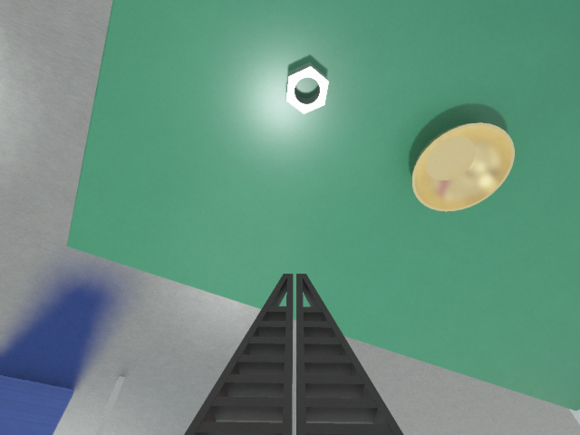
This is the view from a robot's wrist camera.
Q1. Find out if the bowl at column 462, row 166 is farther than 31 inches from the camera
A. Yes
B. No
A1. B

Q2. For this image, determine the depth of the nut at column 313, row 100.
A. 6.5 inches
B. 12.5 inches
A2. B

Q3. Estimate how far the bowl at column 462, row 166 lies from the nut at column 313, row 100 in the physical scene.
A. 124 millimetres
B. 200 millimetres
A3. B

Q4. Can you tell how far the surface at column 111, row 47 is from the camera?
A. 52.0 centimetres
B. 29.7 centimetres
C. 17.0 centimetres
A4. B

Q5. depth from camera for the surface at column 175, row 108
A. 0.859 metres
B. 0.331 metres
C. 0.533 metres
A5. B

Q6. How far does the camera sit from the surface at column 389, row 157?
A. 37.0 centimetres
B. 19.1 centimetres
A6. A

